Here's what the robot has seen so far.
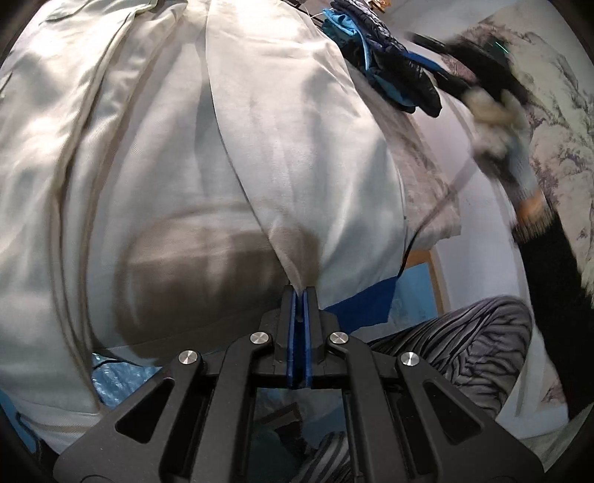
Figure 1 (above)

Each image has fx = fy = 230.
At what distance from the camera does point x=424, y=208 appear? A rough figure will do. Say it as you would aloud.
Thirty-one centimetres.
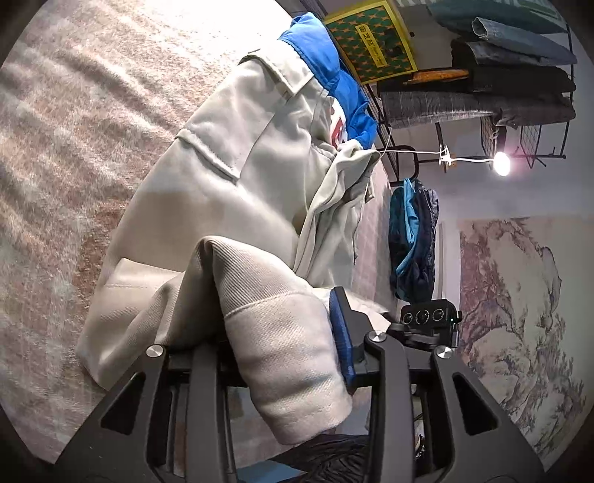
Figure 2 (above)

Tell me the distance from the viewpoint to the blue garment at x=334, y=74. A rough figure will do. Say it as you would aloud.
Twenty centimetres.
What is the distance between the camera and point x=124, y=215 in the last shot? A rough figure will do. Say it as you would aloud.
Ten centimetres.
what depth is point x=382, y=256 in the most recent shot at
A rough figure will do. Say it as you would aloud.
Fifty centimetres.
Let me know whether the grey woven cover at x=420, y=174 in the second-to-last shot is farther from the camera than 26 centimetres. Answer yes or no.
Yes.
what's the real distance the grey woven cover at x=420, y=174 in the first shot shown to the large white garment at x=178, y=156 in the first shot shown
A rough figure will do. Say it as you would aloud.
Thirty-eight centimetres.
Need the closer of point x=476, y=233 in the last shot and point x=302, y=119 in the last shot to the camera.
Point x=302, y=119 in the last shot.
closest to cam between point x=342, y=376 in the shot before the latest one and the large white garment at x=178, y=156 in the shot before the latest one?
Point x=342, y=376 in the shot before the latest one.
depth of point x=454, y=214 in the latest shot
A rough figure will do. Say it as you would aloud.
One hundred twenty-four centimetres.
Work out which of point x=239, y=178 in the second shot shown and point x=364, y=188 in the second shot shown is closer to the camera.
Point x=239, y=178 in the second shot shown.
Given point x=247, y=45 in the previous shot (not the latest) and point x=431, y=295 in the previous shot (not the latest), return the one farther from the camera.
Point x=431, y=295 in the previous shot (not the latest).
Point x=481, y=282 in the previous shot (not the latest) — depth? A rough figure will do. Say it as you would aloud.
Eighty-two centimetres.
